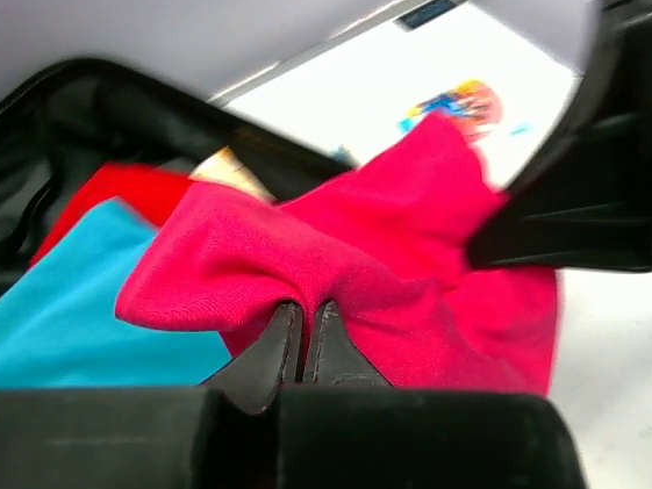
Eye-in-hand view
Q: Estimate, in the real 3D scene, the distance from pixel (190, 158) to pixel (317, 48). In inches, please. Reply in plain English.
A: As the crow flies, pixel (190, 158) to pixel (317, 48) is 11.5 inches.
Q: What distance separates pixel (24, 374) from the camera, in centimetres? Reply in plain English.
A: From the viewpoint of this photo, pixel (24, 374) is 30.1 centimetres away.
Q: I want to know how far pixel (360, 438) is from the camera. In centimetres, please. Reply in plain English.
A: Pixel (360, 438) sits 3.1 centimetres from the camera.
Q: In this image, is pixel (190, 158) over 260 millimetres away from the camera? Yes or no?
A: yes
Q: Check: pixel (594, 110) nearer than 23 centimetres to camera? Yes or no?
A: yes
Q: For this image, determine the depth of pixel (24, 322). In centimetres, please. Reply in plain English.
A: The depth of pixel (24, 322) is 32.2 centimetres.
